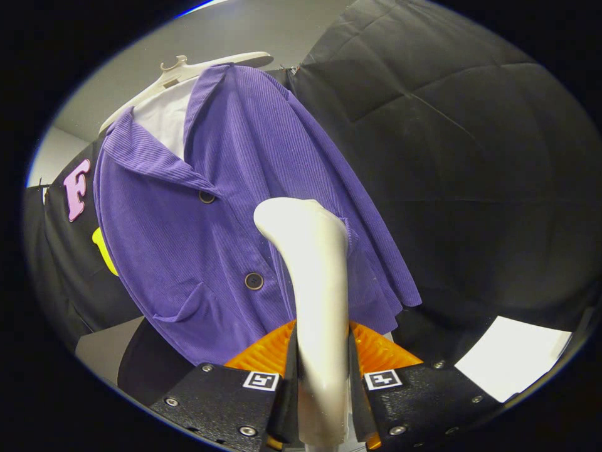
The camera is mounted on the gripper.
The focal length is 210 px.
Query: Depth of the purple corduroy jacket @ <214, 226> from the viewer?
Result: around 224 mm
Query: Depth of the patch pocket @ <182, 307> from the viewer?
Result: around 218 mm
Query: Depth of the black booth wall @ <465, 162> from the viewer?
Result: around 380 mm
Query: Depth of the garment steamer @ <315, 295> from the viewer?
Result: around 114 mm
